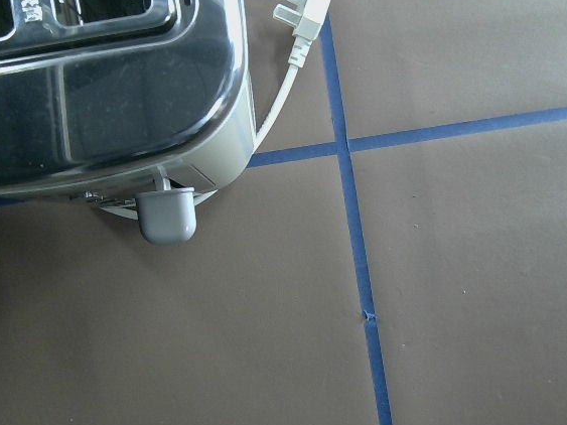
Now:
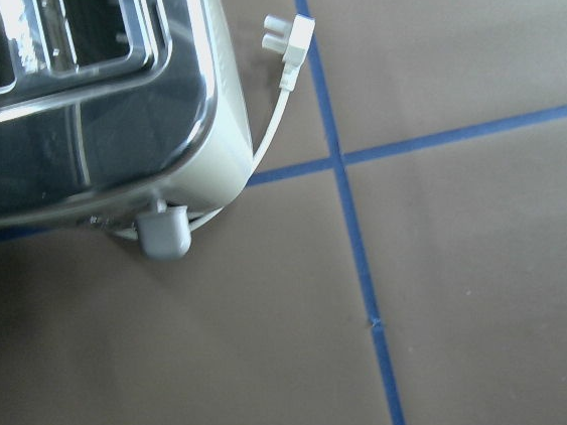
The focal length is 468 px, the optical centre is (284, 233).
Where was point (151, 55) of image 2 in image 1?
[174, 13]
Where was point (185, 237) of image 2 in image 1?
[191, 220]
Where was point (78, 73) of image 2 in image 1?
[86, 25]
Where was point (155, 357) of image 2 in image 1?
[137, 341]
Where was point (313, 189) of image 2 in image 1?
[315, 175]
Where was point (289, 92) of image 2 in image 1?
[298, 68]
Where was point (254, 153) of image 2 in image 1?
[256, 132]
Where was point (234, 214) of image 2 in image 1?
[229, 196]
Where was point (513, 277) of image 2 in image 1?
[510, 277]
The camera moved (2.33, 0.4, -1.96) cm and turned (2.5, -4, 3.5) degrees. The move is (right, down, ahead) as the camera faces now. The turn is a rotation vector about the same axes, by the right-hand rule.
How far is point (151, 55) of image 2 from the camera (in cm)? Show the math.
Match in image 1: (174, 13)
Lens distortion: small
Without the rotation = (174, 13) rotated by (-2.5, 4, -3.5) degrees = (198, 46)
Shift in x = 198 − 151 = 47 px
Pixels from centre = 198 − 284 = -86 px
Depth = (focal length × move right − pixels from centre × move ahead) / shift = (468 × 2.33 − (-86) × (-1.96)) / 47 = (1090.44 − 168.56) / 47 = 921.88 / 47 = 19.6 cm
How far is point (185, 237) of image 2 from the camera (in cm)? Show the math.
Match in image 1: (191, 220)
Lens distortion: small
Without the rotation = (191, 220) rotated by (-2.5, 4, -3.5) degrees = (225, 245)
Shift in x = 225 − 185 = 40 px
Pixels from centre = 225 − 284 = -59 px
Depth = (focal length × move right − pixels from centre × move ahead) / shift = (468 × 2.33 − (-59) × (-1.96)) / 40 = (1090.44 − 115.64) / 40 = 974.8 / 40 = 24.4 cm
